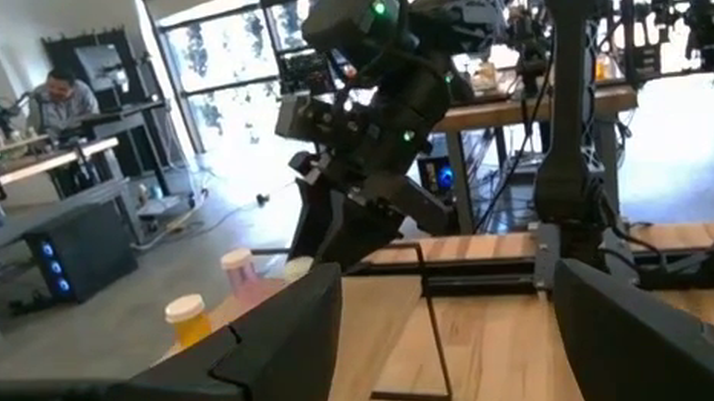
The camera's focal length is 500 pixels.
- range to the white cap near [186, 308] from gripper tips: 31 cm.
